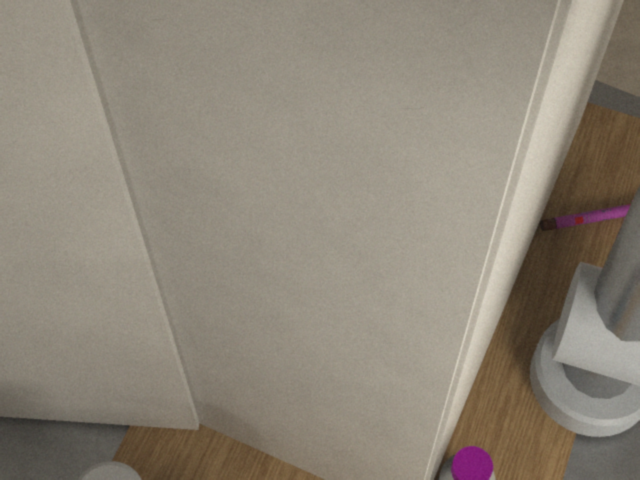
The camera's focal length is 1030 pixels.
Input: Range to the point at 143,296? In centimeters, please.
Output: 66.8
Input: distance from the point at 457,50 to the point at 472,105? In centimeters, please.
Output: 2.8
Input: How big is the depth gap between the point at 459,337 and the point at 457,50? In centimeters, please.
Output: 18.2
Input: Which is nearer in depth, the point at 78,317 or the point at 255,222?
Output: point at 255,222
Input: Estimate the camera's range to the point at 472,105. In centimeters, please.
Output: 38.1
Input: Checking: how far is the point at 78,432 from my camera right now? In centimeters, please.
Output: 89.3
